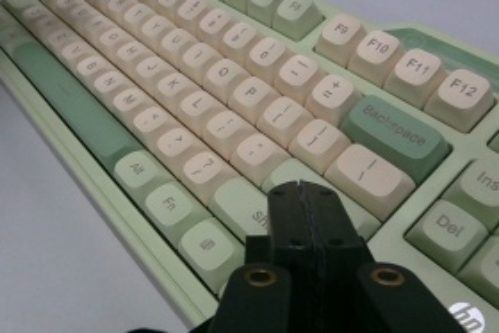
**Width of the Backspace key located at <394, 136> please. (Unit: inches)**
0.7 inches

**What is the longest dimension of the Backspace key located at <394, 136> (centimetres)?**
3.7 centimetres

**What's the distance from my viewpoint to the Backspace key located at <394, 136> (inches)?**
5.3 inches

